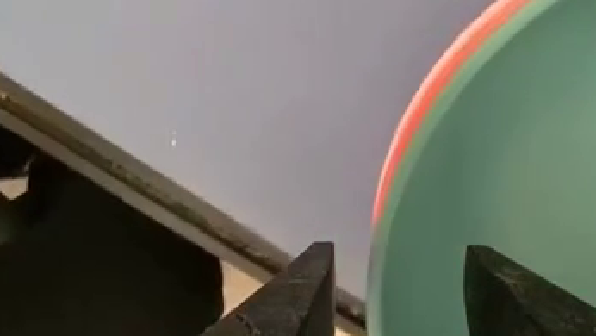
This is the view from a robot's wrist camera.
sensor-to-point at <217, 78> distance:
8.2 inches
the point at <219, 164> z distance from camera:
8.7 inches
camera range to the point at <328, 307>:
3.6 inches
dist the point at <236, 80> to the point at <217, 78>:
0.3 inches
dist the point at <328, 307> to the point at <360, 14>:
5.0 inches
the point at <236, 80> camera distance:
8.1 inches
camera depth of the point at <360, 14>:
7.6 inches
